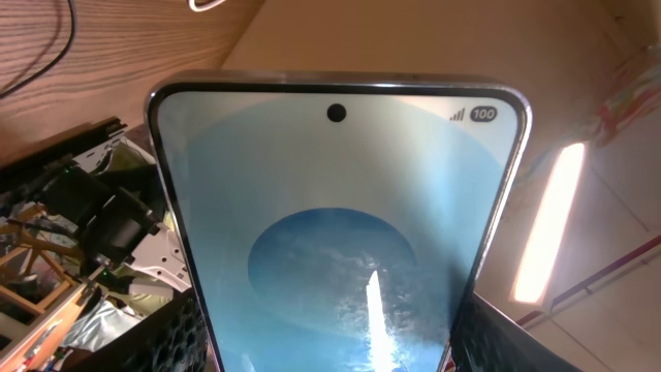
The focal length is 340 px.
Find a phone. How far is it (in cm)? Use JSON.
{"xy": [338, 172], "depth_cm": 6.5}
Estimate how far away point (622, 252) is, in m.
2.074
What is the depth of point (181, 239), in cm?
7.5
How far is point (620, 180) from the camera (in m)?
2.219
